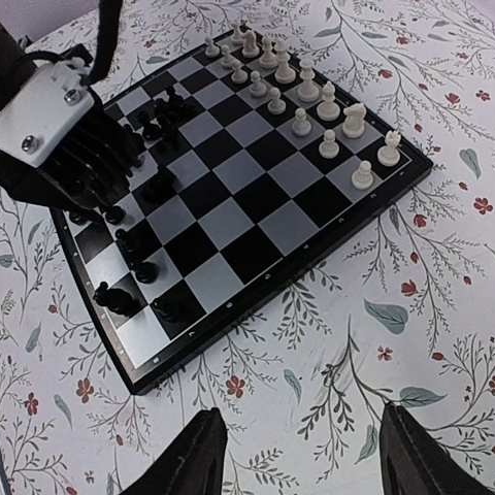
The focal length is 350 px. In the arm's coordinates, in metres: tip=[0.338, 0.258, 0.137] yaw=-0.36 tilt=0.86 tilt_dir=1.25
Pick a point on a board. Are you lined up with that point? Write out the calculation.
Board: pixel (254, 210)
Spot straight below the gripper: (309, 407)
Offset right in the picture ~ -0.035 m
Offset up in the picture ~ 0.136 m
Picture right, in the arm's axes = (cos(yaw), sin(yaw)) = (cos(-0.36), sin(-0.36)) = (0.936, -0.352)
Picture up, in the arm's axes = (-sin(yaw), cos(yaw)) = (0.352, 0.936)
Move = offset right * picture right + offset up * picture up = -0.035 * (0.936, -0.352) + 0.136 * (0.352, 0.936) = (0.015, 0.140) m
Target = tip + move = (0.338, 0.258) + (0.015, 0.140) = (0.353, 0.398) m
Distance to move = sqrt(0.015**2 + 0.140**2) = 0.141 m
Lined up (within 0.02 m)? 0.141 >= 0.02, so no
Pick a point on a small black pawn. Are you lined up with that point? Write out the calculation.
Small black pawn: pixel (166, 308)
Spot straight below the gripper: (309, 407)
Offset right in the picture ~ -0.093 m
Offset up in the picture ~ 0.063 m
Picture right, in the arm's axes = (cos(yaw), sin(yaw)) = (cos(-0.36), sin(-0.36)) = (0.936, -0.352)
Picture up, in the arm's axes = (-sin(yaw), cos(yaw)) = (0.352, 0.936)
Move = offset right * picture right + offset up * picture up = -0.093 * (0.936, -0.352) + 0.063 * (0.352, 0.936) = (-0.065, 0.092) m
Target = tip + move = (0.338, 0.258) + (-0.065, 0.092) = (0.273, 0.350) m
Distance to move = sqrt((-0.065)**2 + 0.092**2) = 0.113 m
Lined up (within 0.02 m)? 0.113 >= 0.02, so no
